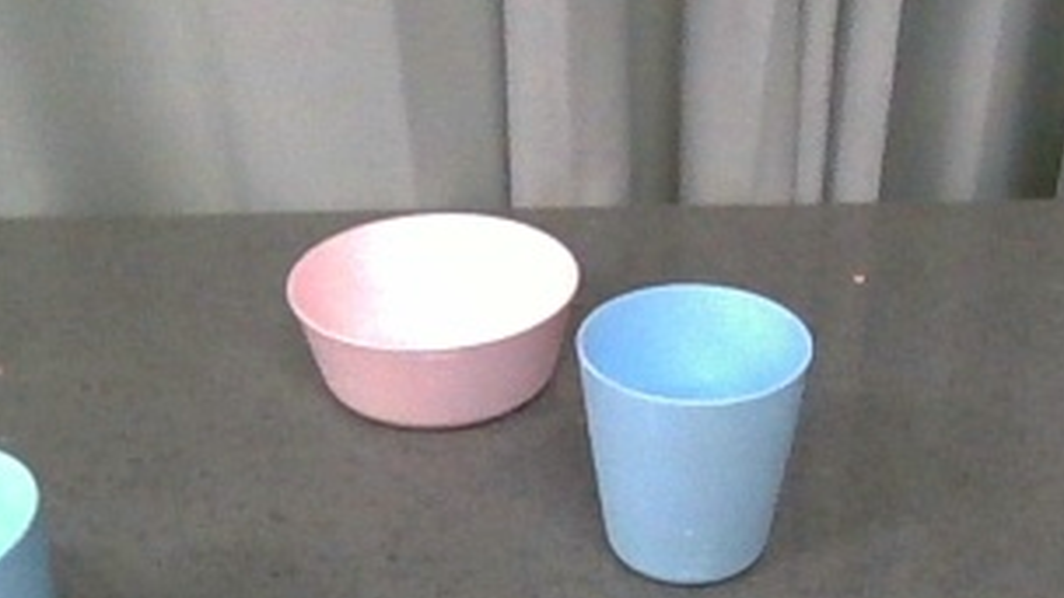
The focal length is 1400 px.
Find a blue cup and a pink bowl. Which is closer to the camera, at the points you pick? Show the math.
Blue cup: at (694, 368), depth: about 49.2 cm
Pink bowl: at (428, 316), depth: about 62.5 cm
Compare the depths: 49.2 < 62.5
Closer: blue cup
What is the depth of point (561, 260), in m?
0.592
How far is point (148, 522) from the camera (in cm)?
50.6
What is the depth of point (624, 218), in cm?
72.4
